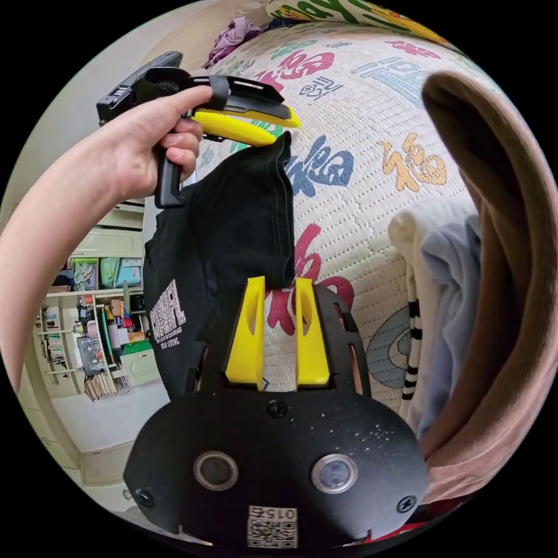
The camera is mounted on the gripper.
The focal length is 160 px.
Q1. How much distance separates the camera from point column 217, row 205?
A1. About 21.4 cm.

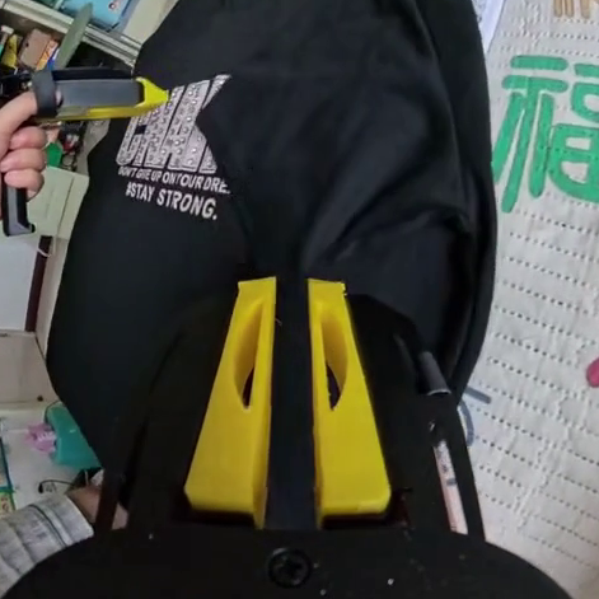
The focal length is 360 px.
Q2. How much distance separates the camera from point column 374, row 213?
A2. About 21.8 cm.

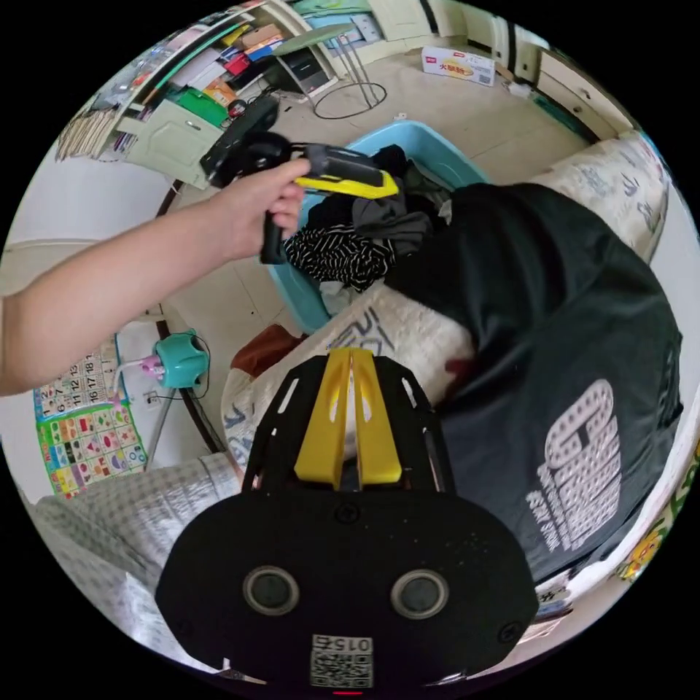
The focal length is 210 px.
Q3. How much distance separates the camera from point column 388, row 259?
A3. About 51.3 cm.

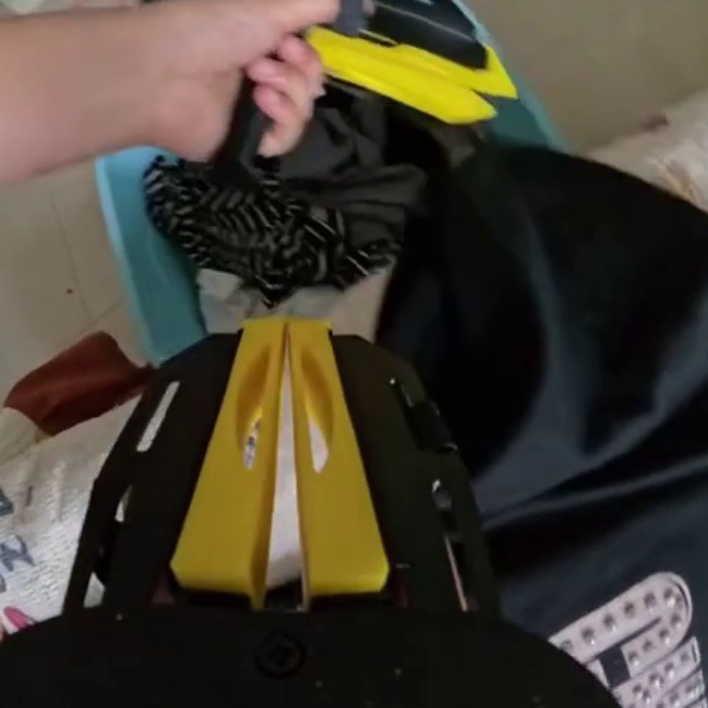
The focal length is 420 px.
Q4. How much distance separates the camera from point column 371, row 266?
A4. About 63.6 cm.

